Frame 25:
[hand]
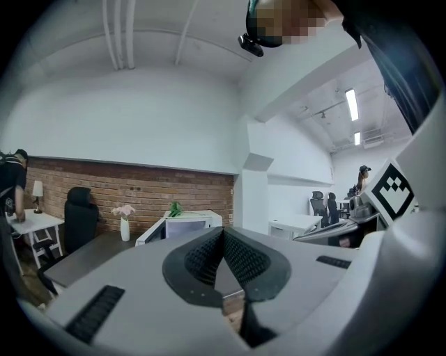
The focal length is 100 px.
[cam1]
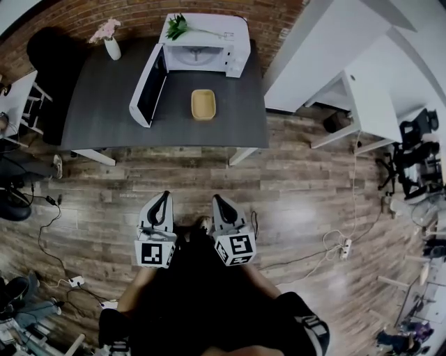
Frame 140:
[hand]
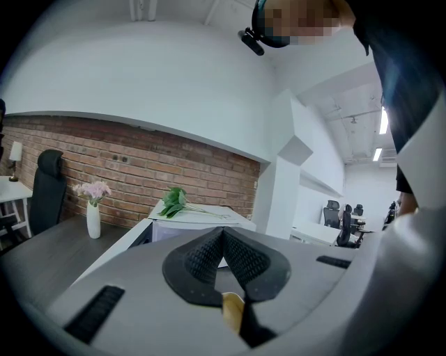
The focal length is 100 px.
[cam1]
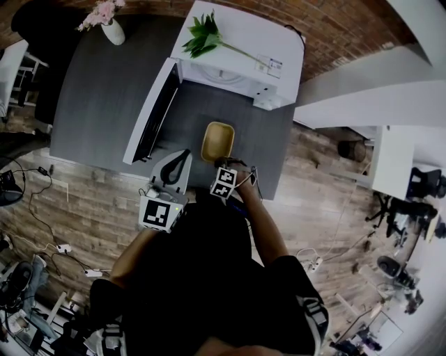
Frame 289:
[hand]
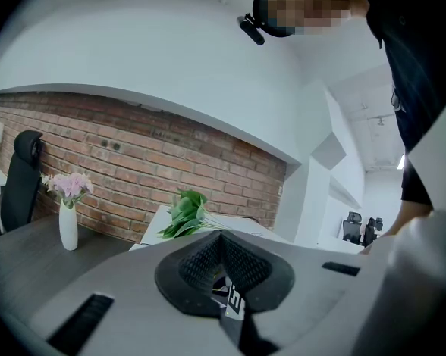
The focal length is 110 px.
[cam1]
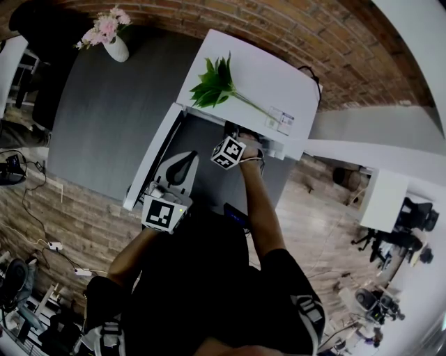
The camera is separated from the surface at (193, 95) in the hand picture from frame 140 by 571 millimetres.
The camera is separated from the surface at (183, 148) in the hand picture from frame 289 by 535 millimetres.
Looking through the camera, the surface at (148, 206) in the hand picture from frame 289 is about 480 millimetres away.
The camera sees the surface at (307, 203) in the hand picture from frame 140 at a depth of 1479 millimetres.
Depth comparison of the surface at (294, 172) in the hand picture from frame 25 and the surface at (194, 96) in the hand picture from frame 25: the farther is the surface at (294, 172) in the hand picture from frame 25.
